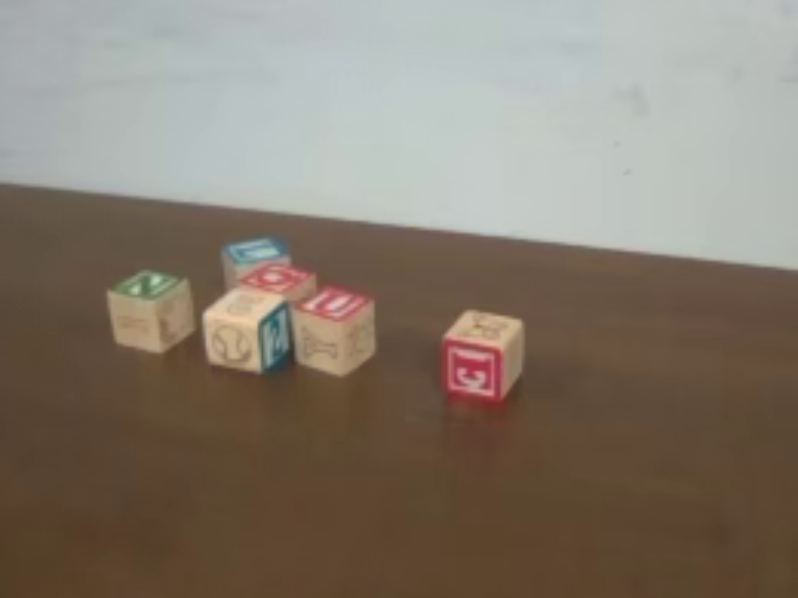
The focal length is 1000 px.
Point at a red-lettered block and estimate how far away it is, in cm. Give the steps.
Pixel: (486, 335)
Opposite edges: (483, 314), (483, 400)
Span in the image = 400 - 314 = 86 px
Physical span ≈ 4.1 cm
Depth = focal length · physical span / span in the image = 1000 · 4.1 / 86 = 47.7 cm
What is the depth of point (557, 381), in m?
0.492
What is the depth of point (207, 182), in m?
0.689
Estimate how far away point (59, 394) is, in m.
0.473
